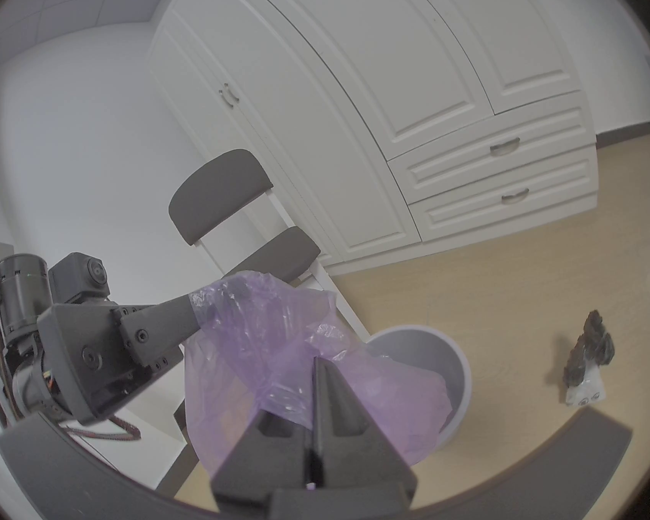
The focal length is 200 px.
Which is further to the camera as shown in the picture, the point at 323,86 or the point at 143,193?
the point at 143,193

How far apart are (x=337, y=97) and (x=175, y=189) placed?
3.193 feet

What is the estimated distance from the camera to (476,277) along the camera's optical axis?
60.4 centimetres

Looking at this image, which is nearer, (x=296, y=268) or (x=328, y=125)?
(x=296, y=268)

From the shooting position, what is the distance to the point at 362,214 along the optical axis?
2.722 ft

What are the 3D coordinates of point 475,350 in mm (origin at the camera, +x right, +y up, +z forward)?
(400, -235, 430)

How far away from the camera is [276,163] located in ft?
2.648

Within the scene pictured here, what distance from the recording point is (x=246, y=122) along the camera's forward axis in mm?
715

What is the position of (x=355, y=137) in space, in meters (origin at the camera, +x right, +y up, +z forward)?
(0.115, 0.429, 0.636)

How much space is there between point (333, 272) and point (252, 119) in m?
0.867

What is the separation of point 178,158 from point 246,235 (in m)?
0.670

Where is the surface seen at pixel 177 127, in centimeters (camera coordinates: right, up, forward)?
(-85.7, 78.0, 84.6)

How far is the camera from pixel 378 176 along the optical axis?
2.289 feet

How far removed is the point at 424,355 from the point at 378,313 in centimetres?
38.9

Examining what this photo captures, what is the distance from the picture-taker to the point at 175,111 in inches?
29.94

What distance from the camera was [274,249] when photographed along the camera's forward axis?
0.533m

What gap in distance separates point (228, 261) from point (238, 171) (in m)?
0.694

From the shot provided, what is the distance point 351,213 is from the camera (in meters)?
0.847

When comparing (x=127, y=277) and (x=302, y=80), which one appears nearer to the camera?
(x=302, y=80)

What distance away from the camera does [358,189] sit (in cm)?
76.3

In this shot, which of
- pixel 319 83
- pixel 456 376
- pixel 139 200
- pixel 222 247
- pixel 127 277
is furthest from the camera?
pixel 222 247

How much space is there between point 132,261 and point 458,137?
4.679 feet

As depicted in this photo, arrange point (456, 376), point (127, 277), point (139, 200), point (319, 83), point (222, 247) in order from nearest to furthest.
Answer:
point (456, 376) → point (319, 83) → point (127, 277) → point (139, 200) → point (222, 247)
